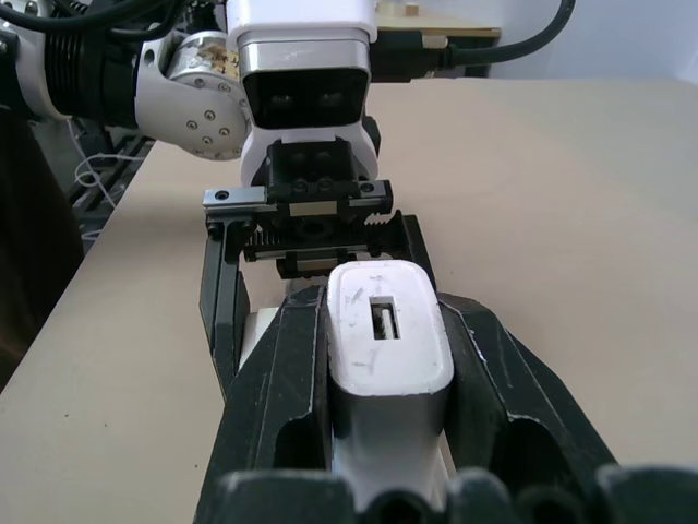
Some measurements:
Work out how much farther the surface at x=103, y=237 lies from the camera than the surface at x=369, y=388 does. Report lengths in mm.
Something like 211 mm.
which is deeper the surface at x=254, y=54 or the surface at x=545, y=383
The farther one is the surface at x=254, y=54.
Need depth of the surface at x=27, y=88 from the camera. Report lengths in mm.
It's roughly 216 mm from the lens.
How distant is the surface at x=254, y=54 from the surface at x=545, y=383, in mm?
I get 118 mm.
